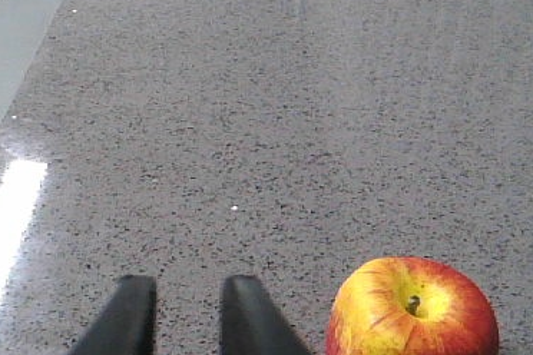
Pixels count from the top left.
The apple is positioned to the gripper's right.
Depth-wise, along the approach, the apple lies in front of the fingers by 14.5 centimeters.
